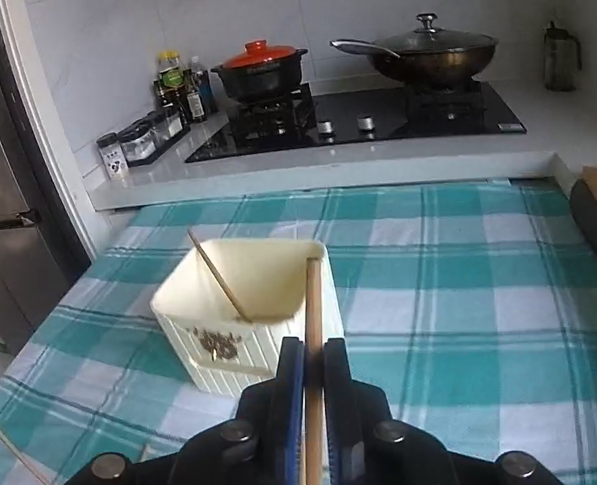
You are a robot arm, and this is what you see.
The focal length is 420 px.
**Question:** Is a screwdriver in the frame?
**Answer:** no

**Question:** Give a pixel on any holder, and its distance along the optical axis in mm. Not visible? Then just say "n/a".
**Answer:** (249, 305), 465 mm

